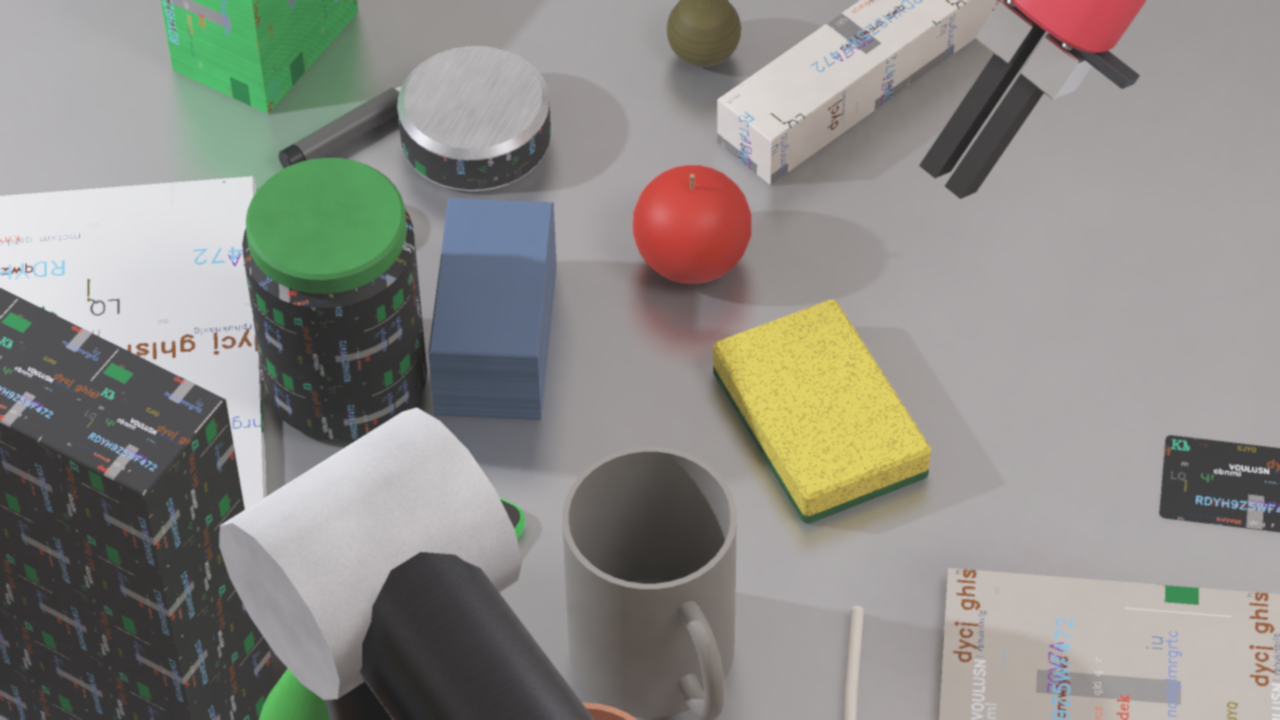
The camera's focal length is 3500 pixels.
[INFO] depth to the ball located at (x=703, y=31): 1.98 m.
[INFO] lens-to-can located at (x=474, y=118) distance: 1.94 m.
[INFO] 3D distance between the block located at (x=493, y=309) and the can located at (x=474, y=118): 0.15 m.
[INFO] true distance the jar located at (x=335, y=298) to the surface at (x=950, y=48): 0.44 m.
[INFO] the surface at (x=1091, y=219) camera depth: 1.94 m.
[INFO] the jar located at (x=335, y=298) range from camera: 1.76 m.
